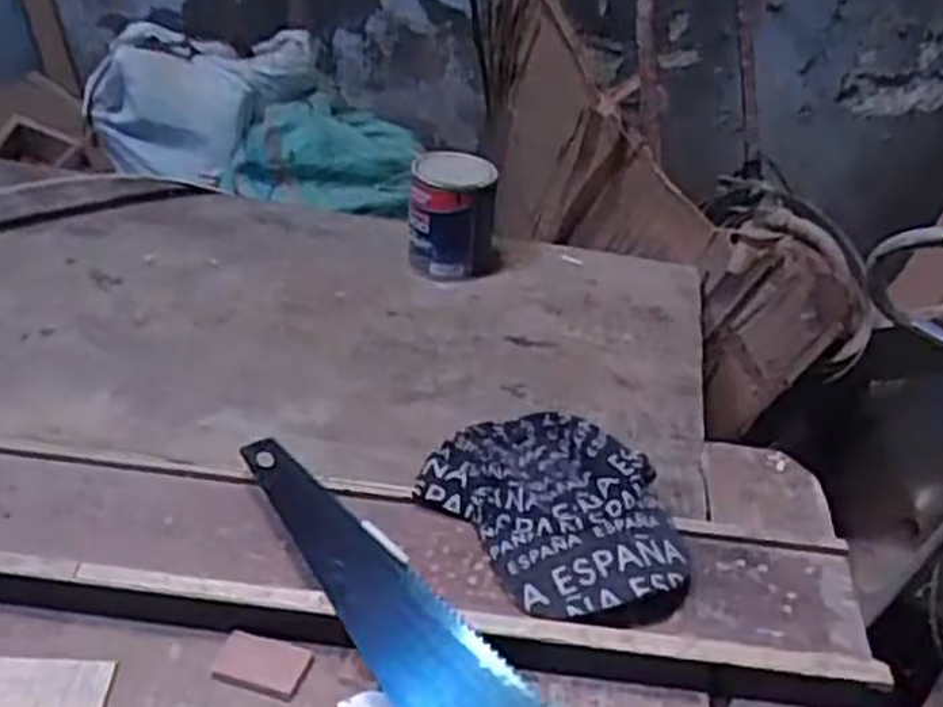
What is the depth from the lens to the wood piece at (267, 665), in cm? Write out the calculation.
Edge pixels: (219, 650), (304, 677)
Physical size parallel to the image plane ≈ 6.6 cm
Size in the image = √((304 - 219)² + (677 - 650)²) = 89 px
Focal length ≈ 960 px
Depth = focal length · physical size / size in the image = 960 · 6.6 / 89 = 71.2 cm
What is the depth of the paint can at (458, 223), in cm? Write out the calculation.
Edge pixels: (453, 151), (453, 280)
Physical size parallel to the image plane ≈ 16.4 cm
Size in the image = 280 - 151 = 129 px
Depth = focal length · physical size / size in the image = 960 · 16.4 / 129 = 122.0 cm
